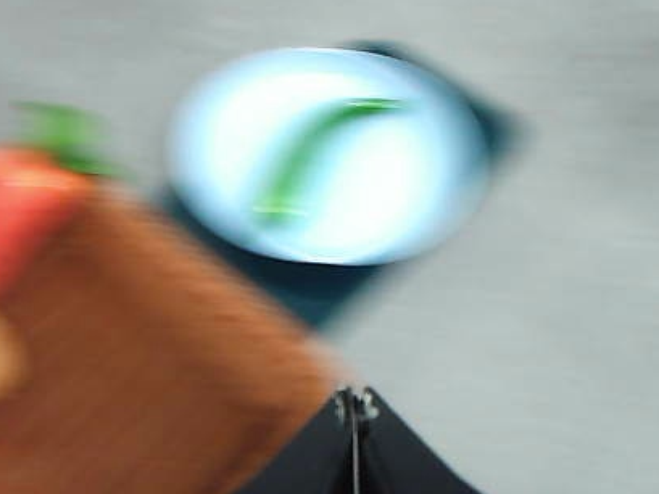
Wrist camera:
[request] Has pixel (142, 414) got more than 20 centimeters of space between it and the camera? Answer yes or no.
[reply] Yes
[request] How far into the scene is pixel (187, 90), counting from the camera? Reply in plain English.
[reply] Around 60.4 centimeters.
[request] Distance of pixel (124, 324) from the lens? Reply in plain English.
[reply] About 47.3 centimeters from the camera.
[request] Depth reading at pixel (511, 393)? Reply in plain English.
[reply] That's 46.1 centimeters.
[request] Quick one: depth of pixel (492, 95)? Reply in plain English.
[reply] That's 60.4 centimeters.
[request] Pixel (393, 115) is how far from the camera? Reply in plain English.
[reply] Approximately 58.5 centimeters.
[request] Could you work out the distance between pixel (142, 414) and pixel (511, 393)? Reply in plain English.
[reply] Roughly 22.8 centimeters in a straight line.
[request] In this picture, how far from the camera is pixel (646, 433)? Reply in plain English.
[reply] Somewhere near 44.7 centimeters.
